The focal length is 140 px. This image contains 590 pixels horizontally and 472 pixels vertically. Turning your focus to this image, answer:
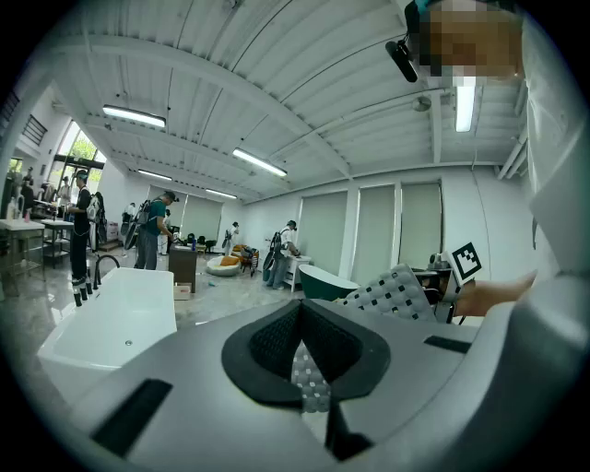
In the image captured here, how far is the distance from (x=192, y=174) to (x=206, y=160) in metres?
1.062

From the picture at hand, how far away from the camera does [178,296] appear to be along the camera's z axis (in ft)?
5.455

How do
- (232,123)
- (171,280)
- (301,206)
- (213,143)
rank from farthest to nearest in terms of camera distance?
(301,206) → (213,143) → (232,123) → (171,280)

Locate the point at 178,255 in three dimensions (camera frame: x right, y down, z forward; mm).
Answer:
(-1871, 336, 1812)

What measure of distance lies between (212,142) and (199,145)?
1.209ft

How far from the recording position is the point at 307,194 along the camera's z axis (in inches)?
148.34

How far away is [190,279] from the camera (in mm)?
1957

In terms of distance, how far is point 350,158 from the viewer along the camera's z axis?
2.550m

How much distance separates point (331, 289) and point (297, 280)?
39.81 inches

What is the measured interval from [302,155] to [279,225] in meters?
2.171

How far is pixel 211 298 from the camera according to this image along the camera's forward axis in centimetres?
197.9

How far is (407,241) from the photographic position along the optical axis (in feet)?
7.256

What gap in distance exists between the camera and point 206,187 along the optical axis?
13.651 feet

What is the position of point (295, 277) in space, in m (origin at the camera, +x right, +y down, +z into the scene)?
(-0.014, 0.947, 2.960)

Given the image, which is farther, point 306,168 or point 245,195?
point 245,195

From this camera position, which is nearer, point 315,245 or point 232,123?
point 232,123

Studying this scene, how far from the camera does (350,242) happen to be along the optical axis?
9.548 feet
